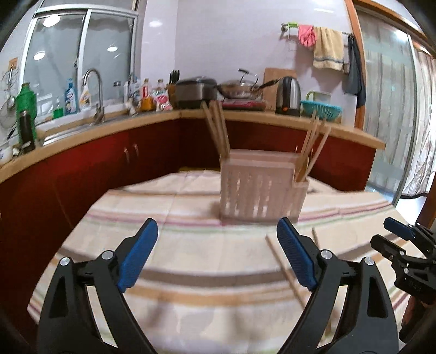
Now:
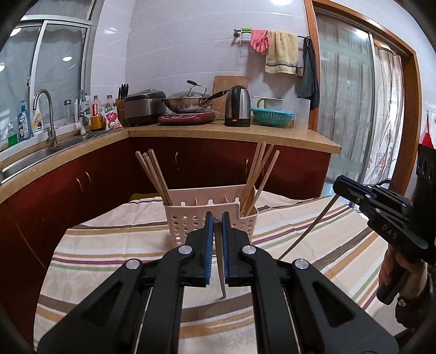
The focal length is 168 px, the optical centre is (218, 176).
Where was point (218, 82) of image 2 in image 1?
[268, 74]
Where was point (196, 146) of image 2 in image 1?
[247, 130]
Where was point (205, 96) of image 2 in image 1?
[256, 85]
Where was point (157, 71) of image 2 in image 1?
[208, 61]
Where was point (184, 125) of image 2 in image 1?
[236, 110]
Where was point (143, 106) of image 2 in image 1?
[195, 91]
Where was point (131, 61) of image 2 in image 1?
[181, 50]
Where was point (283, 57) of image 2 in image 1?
[330, 52]
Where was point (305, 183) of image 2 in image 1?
[350, 177]
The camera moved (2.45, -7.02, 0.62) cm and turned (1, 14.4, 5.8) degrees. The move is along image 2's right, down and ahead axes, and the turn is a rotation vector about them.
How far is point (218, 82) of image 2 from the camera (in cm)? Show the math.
Match in image 1: (268, 74)
Lens distortion: too large to triangulate
Depth by eye ≈ 114.3 cm
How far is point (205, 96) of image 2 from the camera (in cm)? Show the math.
Match in image 1: (256, 85)
Lens distortion: too large to triangulate
Depth by eye ≈ 92.1 cm
